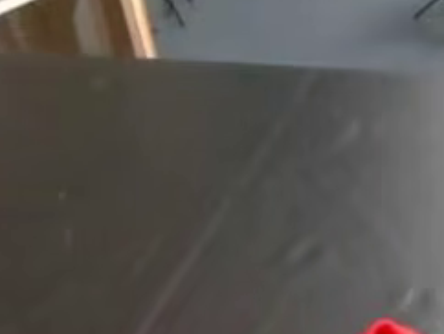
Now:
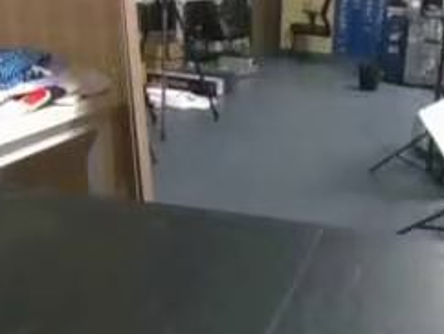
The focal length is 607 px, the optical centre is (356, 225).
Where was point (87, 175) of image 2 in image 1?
[76, 39]
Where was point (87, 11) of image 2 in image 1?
out of view
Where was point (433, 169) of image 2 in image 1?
out of view
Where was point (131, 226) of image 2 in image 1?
[63, 88]
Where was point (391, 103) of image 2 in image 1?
out of view
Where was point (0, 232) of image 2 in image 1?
out of view
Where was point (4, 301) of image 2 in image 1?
out of view
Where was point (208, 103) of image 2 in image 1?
out of view
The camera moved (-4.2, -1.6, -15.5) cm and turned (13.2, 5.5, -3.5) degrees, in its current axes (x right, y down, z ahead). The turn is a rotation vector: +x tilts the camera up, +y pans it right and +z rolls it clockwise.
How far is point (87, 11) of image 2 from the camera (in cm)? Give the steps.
Match in image 1: out of view, so can't triangulate
Depth by eye ≈ 143.3 cm
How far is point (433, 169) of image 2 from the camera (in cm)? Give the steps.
Match in image 1: out of view, so can't triangulate
Depth by eye ≈ 354.7 cm
